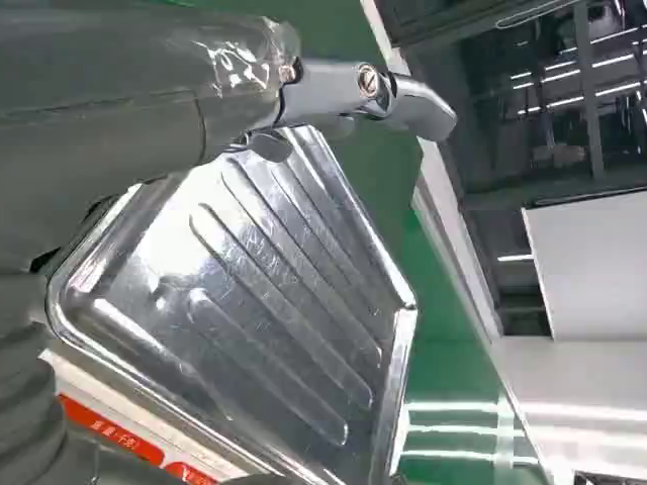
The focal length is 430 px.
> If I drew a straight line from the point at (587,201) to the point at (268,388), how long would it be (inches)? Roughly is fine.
approx. 121 inches
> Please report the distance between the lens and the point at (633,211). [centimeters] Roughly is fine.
approx. 266 centimeters
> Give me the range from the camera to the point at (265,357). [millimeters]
approx. 288 millimeters
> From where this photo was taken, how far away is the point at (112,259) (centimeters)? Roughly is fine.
approx. 21 centimeters
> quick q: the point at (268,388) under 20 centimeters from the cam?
no
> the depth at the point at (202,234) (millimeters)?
approx. 259 millimeters
